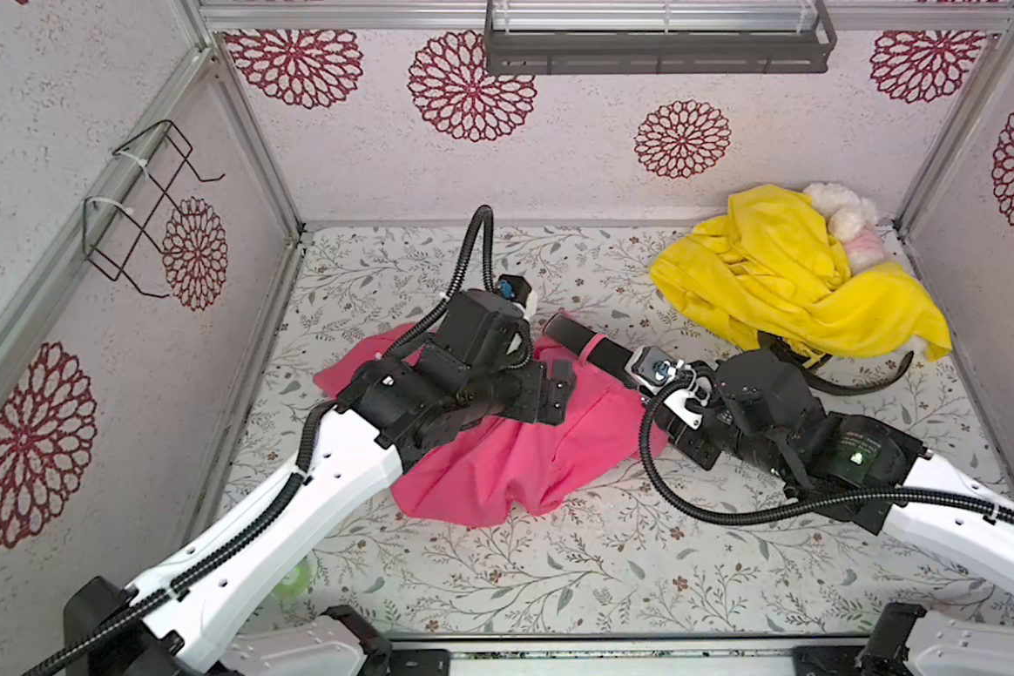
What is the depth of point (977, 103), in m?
1.042
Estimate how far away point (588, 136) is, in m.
1.136
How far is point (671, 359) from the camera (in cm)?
61.9
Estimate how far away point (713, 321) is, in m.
1.071
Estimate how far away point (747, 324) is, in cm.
102.5
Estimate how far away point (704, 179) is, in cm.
120.8
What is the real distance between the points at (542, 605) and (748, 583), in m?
0.265
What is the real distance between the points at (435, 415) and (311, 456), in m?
0.094
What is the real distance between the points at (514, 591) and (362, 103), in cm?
78.0
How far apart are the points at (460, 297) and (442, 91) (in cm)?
60.9
